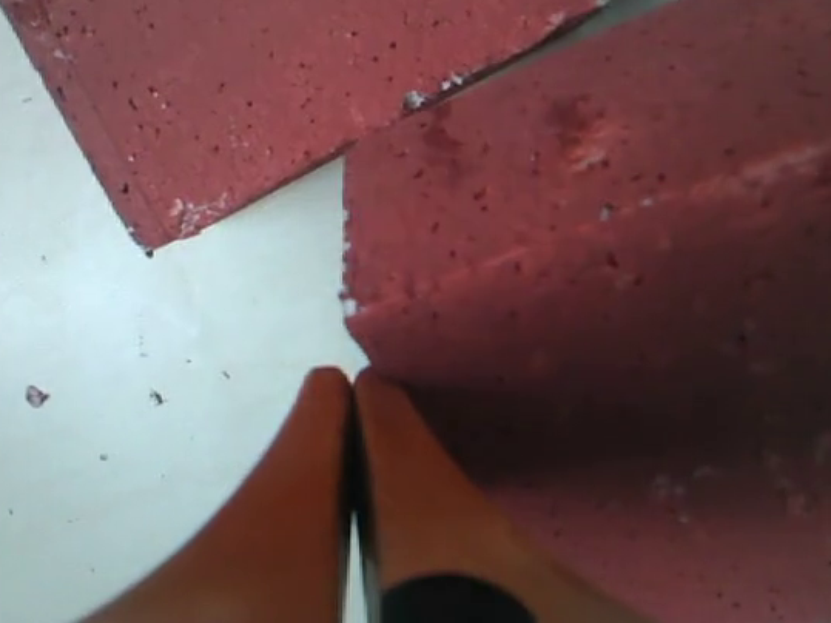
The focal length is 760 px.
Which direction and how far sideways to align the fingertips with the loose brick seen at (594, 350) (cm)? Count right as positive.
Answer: 3.2
